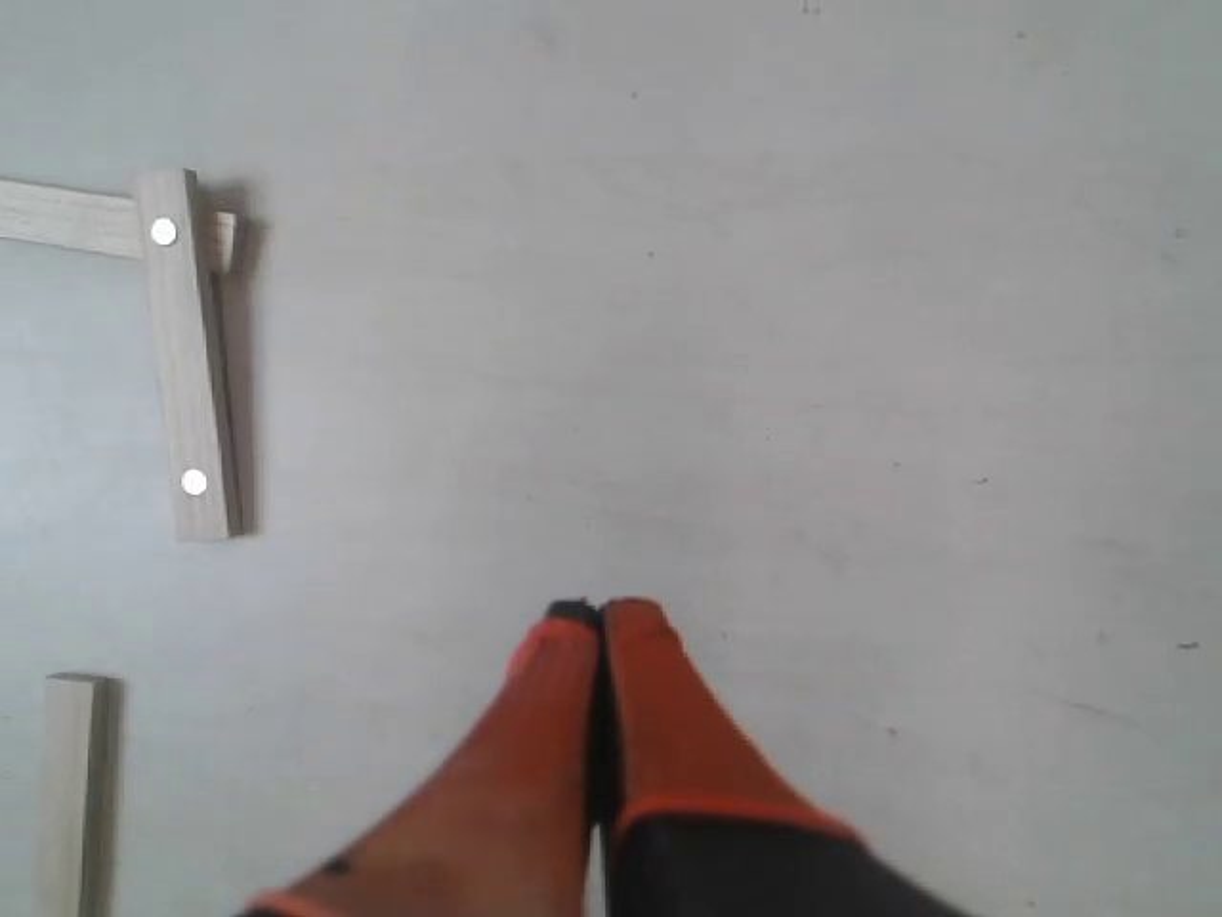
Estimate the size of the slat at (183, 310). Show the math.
True span ≈ 11.0 cm
Opposite edges: (166, 170), (212, 540)
Span in pixels = √((212 - 166)² + (540 - 170)²) = 373 px
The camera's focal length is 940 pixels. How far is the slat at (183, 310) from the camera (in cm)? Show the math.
Depth = focal length × true span / span in pixels = 940 × 11.0 / 373 = 27.7 cm
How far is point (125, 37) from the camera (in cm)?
29.8
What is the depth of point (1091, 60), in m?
0.245
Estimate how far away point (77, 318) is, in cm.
29.8
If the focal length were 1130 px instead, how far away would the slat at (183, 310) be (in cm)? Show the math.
Depth = focal length × true span / span in pixels = 1130 × 11.0 / 373 = 33.3 cm
